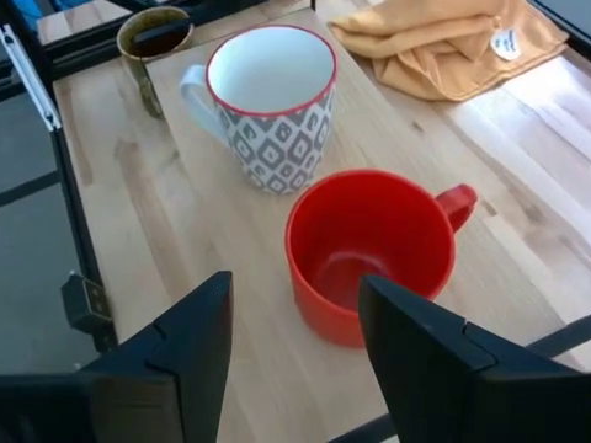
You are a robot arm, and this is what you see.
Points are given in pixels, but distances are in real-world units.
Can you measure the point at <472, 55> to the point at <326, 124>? Approx. 17.5 inches
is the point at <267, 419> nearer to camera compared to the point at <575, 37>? Yes
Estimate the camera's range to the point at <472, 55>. Approx. 23.4 inches
